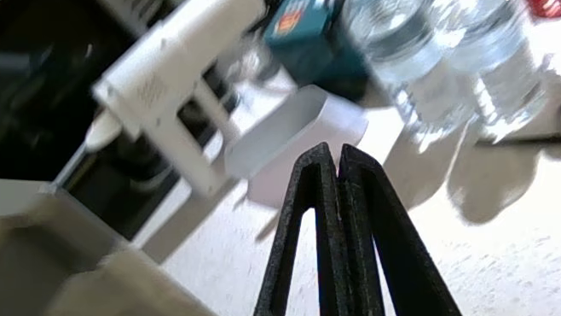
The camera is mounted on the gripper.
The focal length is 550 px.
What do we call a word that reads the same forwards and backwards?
A word that reads the same in both directions is called a palindrome.

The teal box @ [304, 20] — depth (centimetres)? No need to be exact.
70 centimetres.

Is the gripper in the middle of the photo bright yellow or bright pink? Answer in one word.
Black

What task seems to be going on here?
A black gripper seems to be reaching toward items on a light speckled countertop, perhaps to pick one up.

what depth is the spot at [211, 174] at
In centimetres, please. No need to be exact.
71 centimetres.

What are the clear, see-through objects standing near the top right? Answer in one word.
Glasses

